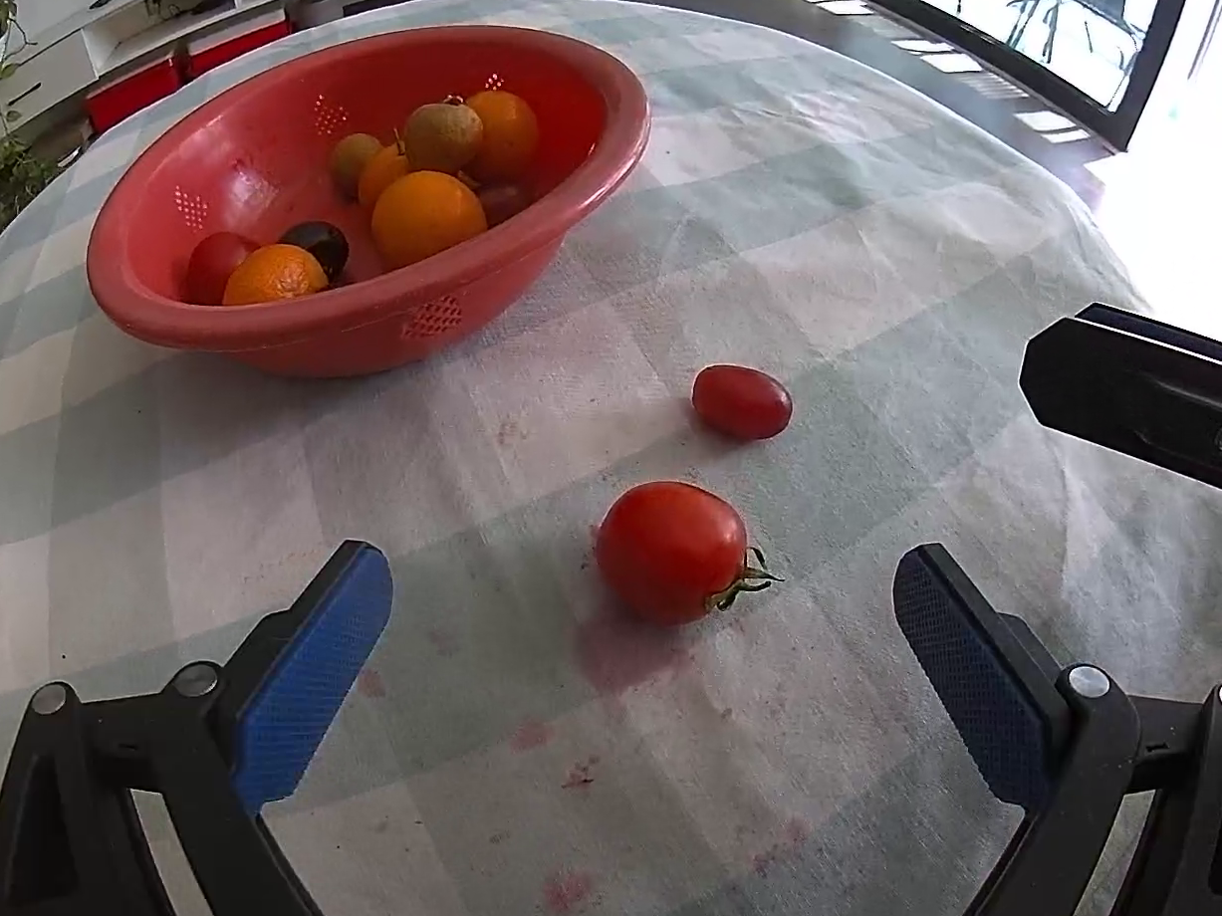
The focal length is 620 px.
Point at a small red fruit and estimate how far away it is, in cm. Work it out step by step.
Position in the image: (746, 403)
Endpoints: (693, 386), (790, 418)
Apparent span = √((790 - 693)² + (418 - 386)²) = 102 px
Actual span ≈ 2.8 cm
Depth = focal length · actual span / apparent span = 620 · 2.8 / 102 = 17.0 cm
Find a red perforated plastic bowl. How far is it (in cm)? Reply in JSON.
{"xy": [242, 165], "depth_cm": 20.9}
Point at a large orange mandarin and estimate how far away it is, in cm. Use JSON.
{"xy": [508, 147], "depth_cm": 21.3}
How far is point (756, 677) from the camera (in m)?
0.129
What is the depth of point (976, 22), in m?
1.880
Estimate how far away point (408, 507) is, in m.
0.153
